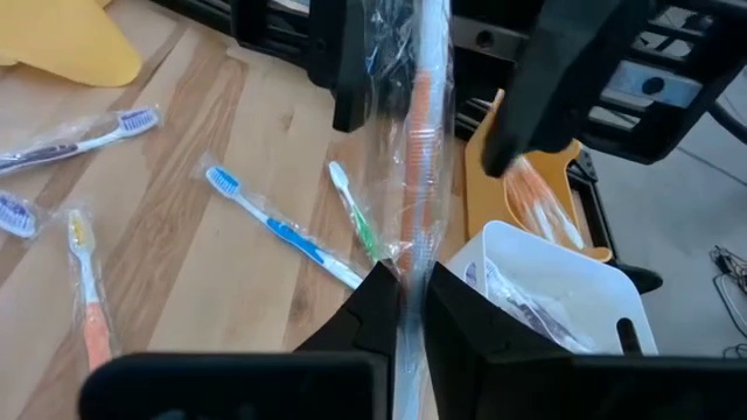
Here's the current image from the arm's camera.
### How far are you from the blue toothbrush near (222, 179)? Measure from the fingertips. Measure in centimetres.
25.7 centimetres

### How far are you from the orange-and-white toothbrush near (82, 240)? Measure from the fingertips. Measure in centimetres.
26.3 centimetres

